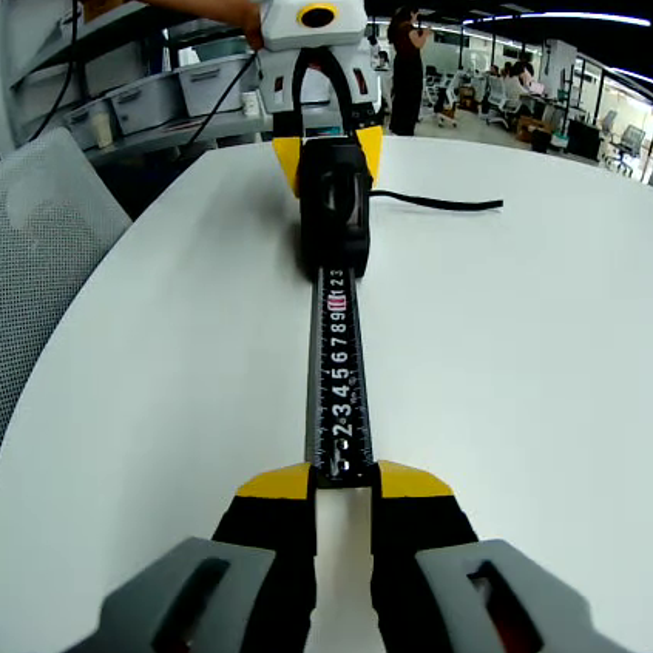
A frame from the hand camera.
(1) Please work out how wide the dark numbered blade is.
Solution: 2.6 centimeters
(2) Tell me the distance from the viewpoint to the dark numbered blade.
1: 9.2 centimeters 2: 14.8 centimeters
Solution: 2: 14.8 centimeters
